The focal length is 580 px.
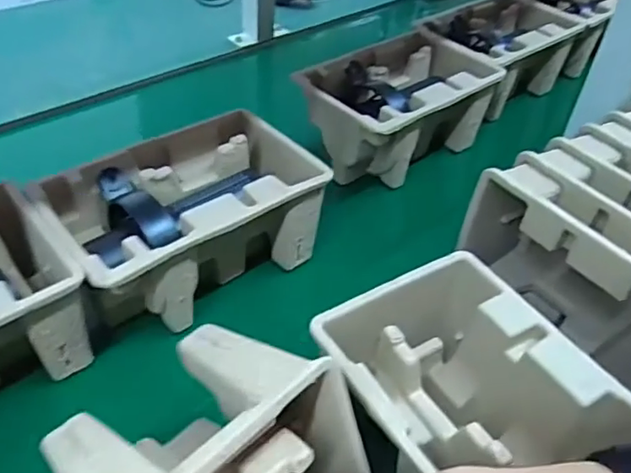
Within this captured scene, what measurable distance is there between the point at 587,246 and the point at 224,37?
71.7cm

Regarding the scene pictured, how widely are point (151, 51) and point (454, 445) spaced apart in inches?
30.82

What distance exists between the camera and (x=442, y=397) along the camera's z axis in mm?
437

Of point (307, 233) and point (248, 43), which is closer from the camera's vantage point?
point (307, 233)

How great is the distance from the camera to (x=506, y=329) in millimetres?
387

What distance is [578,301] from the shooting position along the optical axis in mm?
485

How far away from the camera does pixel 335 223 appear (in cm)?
68.4

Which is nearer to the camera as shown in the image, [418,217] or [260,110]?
[418,217]

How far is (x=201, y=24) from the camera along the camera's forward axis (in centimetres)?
98.0

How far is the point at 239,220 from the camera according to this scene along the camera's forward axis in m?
0.47

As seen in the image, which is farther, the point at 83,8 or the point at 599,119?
the point at 83,8

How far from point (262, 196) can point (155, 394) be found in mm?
191

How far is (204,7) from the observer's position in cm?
103.3

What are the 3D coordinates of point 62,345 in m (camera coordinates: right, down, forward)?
(-0.191, 0.083, 0.443)

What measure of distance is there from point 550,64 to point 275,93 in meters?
0.44

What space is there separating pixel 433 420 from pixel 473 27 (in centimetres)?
61.5

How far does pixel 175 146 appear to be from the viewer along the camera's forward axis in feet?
1.81

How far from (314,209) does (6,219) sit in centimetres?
25.7

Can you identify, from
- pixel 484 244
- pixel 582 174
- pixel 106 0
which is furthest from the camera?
pixel 106 0

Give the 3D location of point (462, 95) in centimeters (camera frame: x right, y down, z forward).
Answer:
(16.2, -15.6, 64.3)

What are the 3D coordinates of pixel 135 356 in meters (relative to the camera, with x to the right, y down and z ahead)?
(-0.154, 0.103, 0.499)

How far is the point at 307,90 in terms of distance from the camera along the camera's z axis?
642mm

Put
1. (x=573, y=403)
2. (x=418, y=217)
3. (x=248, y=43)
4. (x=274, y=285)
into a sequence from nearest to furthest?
1. (x=573, y=403)
2. (x=274, y=285)
3. (x=418, y=217)
4. (x=248, y=43)
